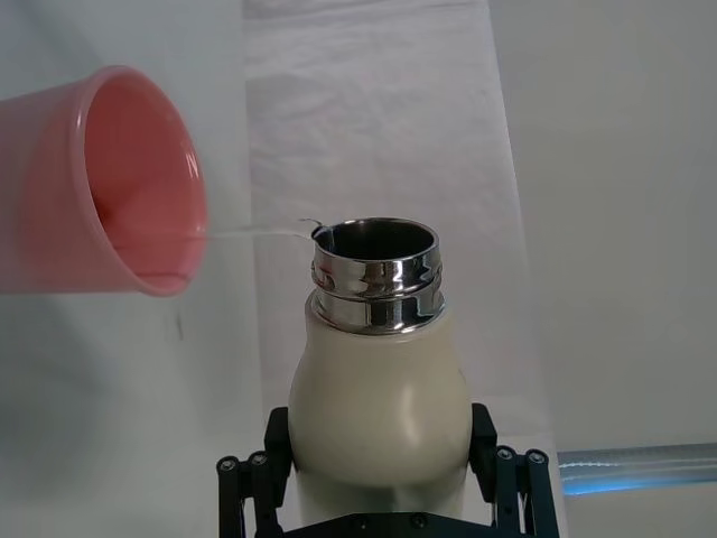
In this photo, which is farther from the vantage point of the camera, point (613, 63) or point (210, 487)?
point (613, 63)

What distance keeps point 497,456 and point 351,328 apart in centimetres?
6.8

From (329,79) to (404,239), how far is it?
0.475 m

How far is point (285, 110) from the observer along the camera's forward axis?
561 mm

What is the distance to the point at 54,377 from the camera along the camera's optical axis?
7.46 inches

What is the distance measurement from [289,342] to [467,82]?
38.7cm

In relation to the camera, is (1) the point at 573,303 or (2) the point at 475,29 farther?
(1) the point at 573,303

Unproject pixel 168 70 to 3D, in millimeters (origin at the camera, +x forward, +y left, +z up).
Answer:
(322, 143, 152)

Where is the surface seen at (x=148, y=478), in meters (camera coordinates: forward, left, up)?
(0.248, 0.121, -0.114)

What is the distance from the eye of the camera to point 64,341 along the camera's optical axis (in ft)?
0.647

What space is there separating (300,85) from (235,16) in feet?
0.354

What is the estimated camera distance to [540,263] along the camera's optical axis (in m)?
0.770

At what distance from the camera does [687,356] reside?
2.332 ft

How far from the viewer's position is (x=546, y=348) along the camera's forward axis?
74.1 centimetres

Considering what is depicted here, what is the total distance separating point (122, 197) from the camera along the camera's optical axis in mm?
161

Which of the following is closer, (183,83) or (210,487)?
(210,487)

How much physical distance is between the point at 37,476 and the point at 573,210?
80.9cm

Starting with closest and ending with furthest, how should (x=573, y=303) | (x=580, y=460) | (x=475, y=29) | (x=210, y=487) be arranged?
(x=210, y=487) → (x=475, y=29) → (x=580, y=460) → (x=573, y=303)

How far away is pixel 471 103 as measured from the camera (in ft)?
1.780

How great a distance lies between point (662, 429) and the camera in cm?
69.1

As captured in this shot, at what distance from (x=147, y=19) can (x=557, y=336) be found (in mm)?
708

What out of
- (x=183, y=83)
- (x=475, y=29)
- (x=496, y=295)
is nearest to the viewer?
(x=183, y=83)

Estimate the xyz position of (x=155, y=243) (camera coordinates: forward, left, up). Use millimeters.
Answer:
(157, 74, 11)
